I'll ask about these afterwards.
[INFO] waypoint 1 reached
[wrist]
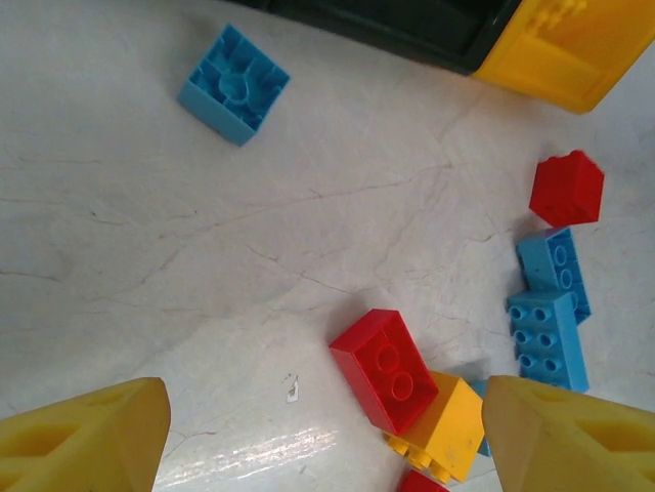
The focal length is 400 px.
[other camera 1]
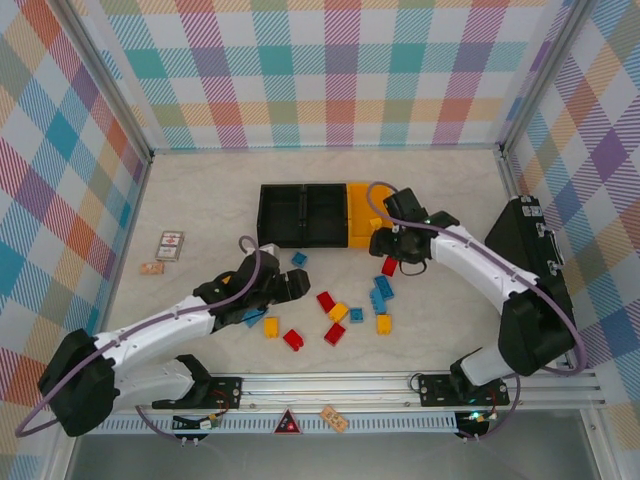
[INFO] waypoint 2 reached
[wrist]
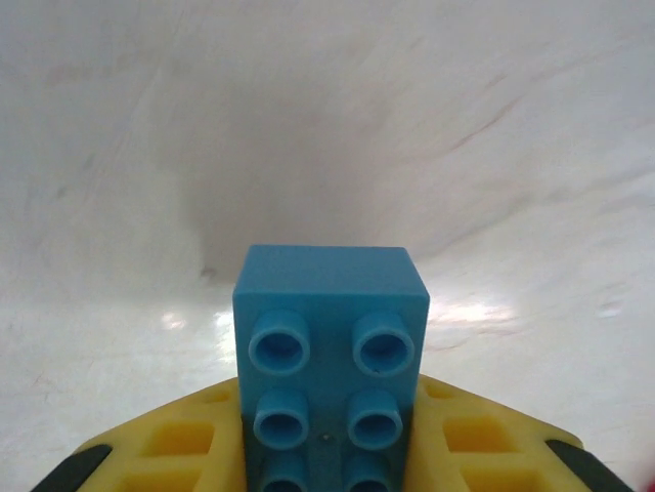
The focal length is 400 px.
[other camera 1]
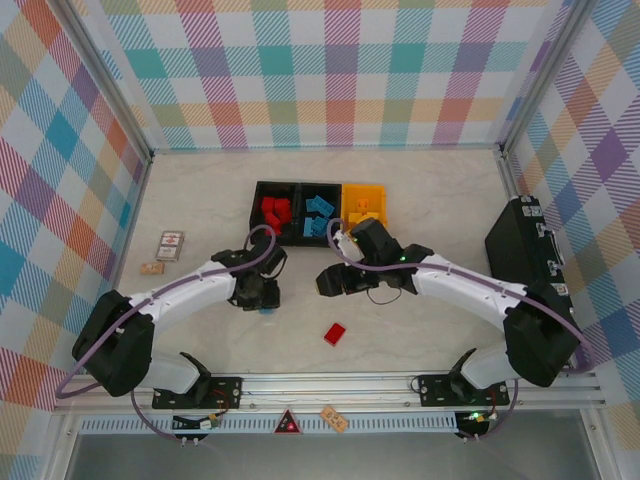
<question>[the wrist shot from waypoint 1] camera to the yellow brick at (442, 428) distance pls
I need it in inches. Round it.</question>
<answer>As far as I can tell, the yellow brick at (442, 428) is 7 in from the camera.</answer>
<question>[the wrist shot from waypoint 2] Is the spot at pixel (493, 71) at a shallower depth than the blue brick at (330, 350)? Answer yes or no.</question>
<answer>no</answer>
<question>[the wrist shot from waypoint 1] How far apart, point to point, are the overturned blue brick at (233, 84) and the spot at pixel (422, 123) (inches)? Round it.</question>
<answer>Measured in 3D, the distance from the overturned blue brick at (233, 84) to the spot at pixel (422, 123) is 5 in.</answer>
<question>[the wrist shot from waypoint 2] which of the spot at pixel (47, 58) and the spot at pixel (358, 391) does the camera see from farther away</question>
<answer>Of the spot at pixel (47, 58) and the spot at pixel (358, 391), the one sitting further away is the spot at pixel (47, 58).</answer>
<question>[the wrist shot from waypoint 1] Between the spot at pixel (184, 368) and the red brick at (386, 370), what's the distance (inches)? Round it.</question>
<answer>From the spot at pixel (184, 368) to the red brick at (386, 370) it is 3 in.</answer>
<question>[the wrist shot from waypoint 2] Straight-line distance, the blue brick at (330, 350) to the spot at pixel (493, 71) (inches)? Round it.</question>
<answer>The straight-line distance between the blue brick at (330, 350) and the spot at pixel (493, 71) is 4 in.</answer>
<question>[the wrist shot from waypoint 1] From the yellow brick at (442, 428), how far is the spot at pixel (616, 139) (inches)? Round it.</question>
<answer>The yellow brick at (442, 428) and the spot at pixel (616, 139) are 13 in apart.</answer>
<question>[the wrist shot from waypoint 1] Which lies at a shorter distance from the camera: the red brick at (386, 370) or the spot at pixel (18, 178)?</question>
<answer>Of the two, the red brick at (386, 370) and the spot at pixel (18, 178), the one nearest the camera is the spot at pixel (18, 178).</answer>
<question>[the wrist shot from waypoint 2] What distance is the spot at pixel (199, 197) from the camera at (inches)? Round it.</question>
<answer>As far as I can tell, the spot at pixel (199, 197) is 4 in from the camera.</answer>
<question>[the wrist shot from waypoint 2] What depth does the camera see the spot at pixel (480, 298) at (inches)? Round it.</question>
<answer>The spot at pixel (480, 298) sits 5 in from the camera.</answer>
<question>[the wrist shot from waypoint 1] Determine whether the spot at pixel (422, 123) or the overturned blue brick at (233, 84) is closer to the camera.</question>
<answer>Between the spot at pixel (422, 123) and the overturned blue brick at (233, 84), the one closer to the camera is the overturned blue brick at (233, 84).</answer>
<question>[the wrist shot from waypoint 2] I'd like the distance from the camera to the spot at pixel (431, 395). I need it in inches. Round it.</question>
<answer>The spot at pixel (431, 395) lies at roughly 3 in from the camera.</answer>
